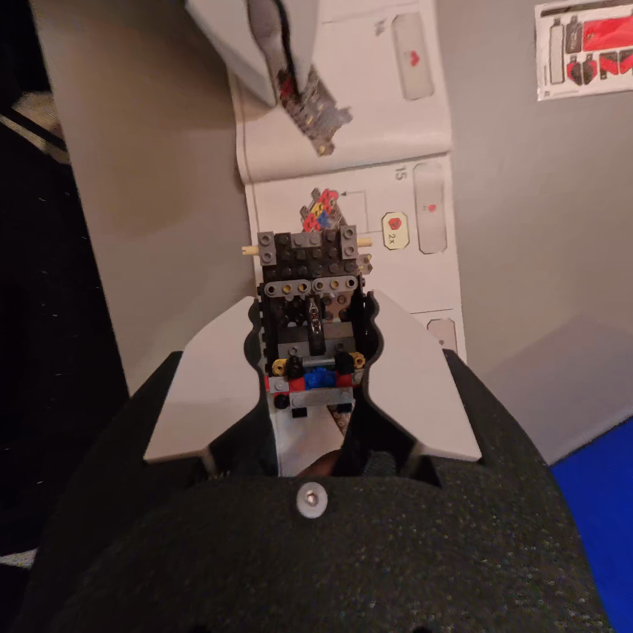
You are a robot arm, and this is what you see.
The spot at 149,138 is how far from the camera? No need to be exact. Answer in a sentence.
The camera is separated from the spot at 149,138 by 17 cm.
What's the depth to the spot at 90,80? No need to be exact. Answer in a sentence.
In this image, the depth of the spot at 90,80 is roughly 17 cm.
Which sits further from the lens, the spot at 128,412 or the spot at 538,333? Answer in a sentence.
Measured from the camera, the farther of the spot at 538,333 and the spot at 128,412 is the spot at 538,333.
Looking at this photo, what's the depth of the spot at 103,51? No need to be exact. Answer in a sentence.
The camera sees the spot at 103,51 at a depth of 17 cm.
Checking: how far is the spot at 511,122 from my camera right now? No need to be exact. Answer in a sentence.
The photo places the spot at 511,122 at a depth of 16 cm.
